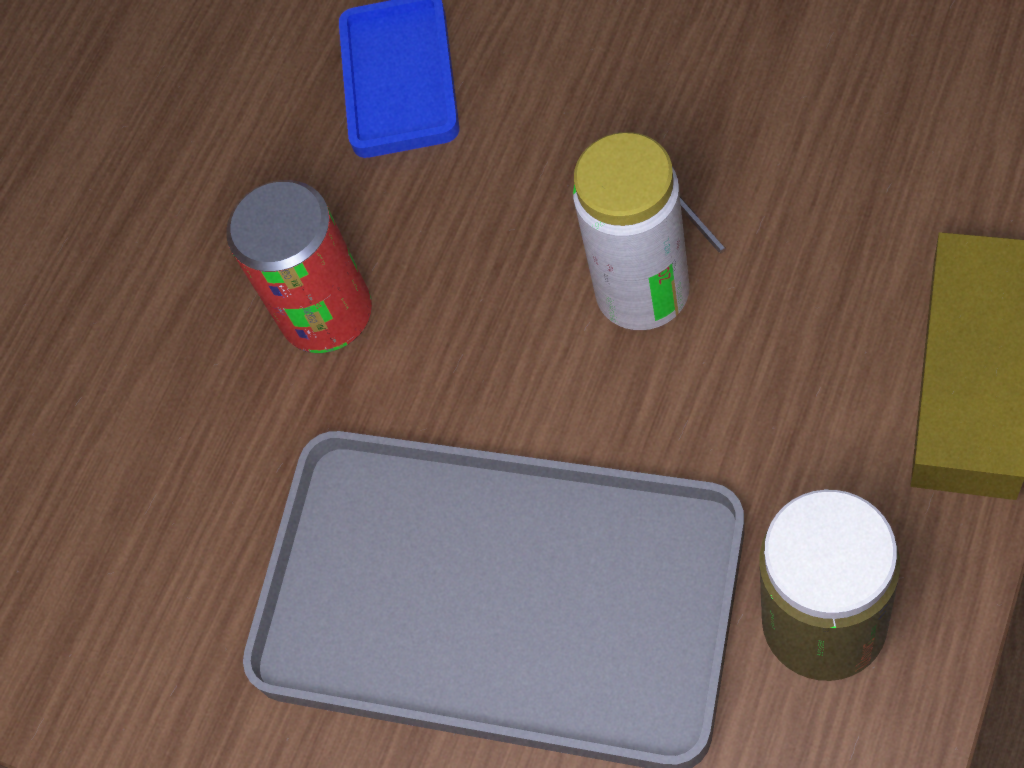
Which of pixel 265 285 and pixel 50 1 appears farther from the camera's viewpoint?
pixel 50 1

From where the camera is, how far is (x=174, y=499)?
103.8cm

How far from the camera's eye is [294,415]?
3.447 ft

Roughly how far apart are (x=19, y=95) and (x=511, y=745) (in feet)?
2.100

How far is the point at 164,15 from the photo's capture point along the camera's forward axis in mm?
1219

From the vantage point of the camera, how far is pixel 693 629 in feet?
3.094

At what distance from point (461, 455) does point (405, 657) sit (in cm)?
13.1

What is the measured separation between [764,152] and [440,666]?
0.416 meters

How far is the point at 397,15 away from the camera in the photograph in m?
1.179

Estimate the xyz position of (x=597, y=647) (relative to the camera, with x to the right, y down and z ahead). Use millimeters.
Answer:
(52, 159, 947)

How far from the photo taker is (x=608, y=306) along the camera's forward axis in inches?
40.08

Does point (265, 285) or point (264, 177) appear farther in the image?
point (264, 177)

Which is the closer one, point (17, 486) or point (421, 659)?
point (421, 659)

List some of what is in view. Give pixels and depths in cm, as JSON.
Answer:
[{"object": "tray", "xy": [501, 598], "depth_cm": 97.0}, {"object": "can", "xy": [299, 265], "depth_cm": 96.3}]

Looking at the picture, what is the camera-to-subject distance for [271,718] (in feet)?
3.160

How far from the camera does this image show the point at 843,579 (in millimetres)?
809

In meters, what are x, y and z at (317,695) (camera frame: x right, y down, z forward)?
(-0.117, 0.187, 0.942)

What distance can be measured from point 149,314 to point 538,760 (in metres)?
0.422
